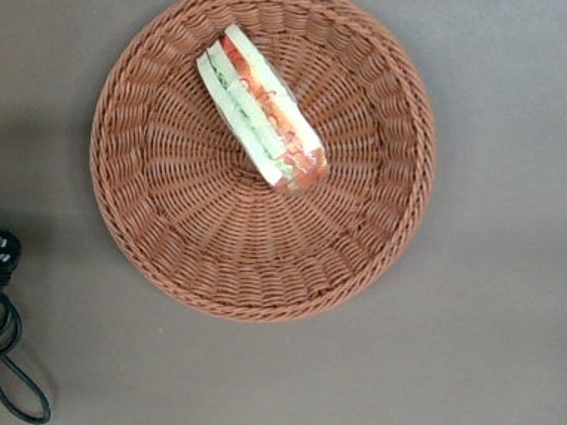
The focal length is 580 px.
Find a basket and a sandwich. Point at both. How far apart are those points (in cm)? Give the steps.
Basket: at (192, 214), depth ≈ 55.2 cm
Sandwich: at (261, 109), depth ≈ 43.5 cm
Offset across the image ≈ 9.6 cm
Depth offset = 55.2 − 43.5 = 11.7 cm
Distance = √(offset across the image² + depth offset²) = √(9.6² + 11.7²) = 15.1 cm
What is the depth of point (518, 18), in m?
0.495
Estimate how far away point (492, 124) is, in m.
0.525
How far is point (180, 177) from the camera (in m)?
0.541
